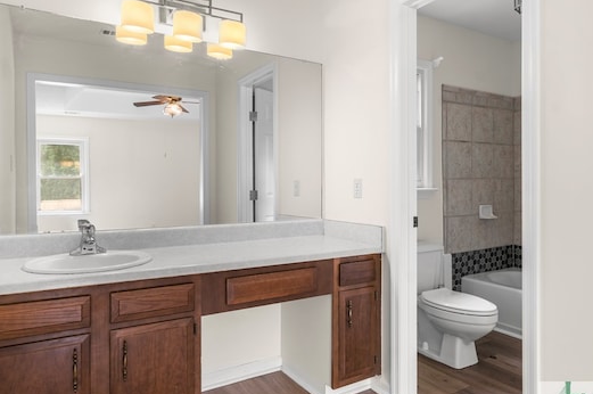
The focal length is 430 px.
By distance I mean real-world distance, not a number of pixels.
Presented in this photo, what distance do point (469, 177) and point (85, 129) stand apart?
285 cm

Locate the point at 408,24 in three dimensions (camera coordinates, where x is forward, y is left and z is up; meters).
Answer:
(2.17, -0.57, 0.89)

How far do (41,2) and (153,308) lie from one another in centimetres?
147

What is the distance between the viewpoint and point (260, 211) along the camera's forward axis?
2533mm

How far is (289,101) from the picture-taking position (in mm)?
2649

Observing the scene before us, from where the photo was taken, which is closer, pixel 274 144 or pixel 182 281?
pixel 182 281

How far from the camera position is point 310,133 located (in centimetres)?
271

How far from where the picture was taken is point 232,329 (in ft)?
8.03

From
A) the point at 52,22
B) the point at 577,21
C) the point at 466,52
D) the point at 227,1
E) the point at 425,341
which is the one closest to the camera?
the point at 577,21

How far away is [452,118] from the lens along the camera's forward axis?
3368 mm

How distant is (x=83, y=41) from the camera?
2018 mm

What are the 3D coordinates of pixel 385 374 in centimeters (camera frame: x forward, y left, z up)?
(229, -47, -94)

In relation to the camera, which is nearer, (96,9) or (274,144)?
(96,9)

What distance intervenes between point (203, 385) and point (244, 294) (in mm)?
835

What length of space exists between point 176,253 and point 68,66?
103 cm

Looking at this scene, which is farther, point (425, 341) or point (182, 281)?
point (425, 341)

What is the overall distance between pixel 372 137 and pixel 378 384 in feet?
4.39

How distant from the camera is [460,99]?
135 inches

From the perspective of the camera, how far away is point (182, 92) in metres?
2.30

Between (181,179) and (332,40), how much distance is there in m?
1.27

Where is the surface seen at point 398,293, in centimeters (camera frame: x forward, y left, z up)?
(221, -53, -49)

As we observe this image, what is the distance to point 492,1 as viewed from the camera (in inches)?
115

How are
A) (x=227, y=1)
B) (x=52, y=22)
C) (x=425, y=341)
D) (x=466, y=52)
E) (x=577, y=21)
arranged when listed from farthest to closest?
(x=466, y=52) > (x=425, y=341) > (x=227, y=1) > (x=52, y=22) > (x=577, y=21)
